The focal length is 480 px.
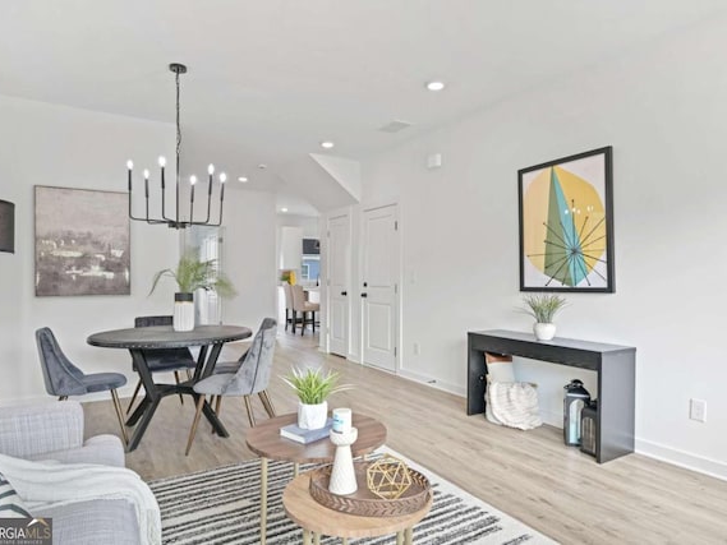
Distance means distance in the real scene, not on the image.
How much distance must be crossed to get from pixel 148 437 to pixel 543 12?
3748 mm

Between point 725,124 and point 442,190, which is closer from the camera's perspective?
point 725,124

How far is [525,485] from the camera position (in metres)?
2.60

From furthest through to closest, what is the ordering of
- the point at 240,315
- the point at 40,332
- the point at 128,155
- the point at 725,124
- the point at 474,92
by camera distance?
the point at 240,315
the point at 128,155
the point at 474,92
the point at 40,332
the point at 725,124

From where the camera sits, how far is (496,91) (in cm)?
384

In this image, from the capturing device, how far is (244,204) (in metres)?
8.39

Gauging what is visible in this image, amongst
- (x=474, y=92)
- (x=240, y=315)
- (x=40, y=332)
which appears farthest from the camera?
(x=240, y=315)

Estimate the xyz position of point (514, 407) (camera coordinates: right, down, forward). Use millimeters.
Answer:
(1147, 1029, 3610)

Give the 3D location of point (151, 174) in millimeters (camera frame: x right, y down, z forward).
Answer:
(-2063, -959, 4752)

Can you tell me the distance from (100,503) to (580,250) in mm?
3179

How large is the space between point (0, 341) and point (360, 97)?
3.65 metres

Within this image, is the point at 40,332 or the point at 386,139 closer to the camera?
the point at 40,332

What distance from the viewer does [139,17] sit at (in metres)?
2.78

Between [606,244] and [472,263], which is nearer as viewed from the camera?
[606,244]

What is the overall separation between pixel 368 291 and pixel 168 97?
313cm

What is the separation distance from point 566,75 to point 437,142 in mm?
1562

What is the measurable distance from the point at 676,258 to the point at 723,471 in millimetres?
1242

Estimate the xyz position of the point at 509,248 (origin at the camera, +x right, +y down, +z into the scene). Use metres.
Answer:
(1.24, -0.21, 4.05)

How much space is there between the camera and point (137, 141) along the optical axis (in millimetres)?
4670

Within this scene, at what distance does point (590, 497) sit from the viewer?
8.02 feet

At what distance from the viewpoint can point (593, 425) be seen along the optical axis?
2976 mm

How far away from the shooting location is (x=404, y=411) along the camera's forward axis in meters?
4.06

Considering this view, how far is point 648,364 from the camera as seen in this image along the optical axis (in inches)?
119
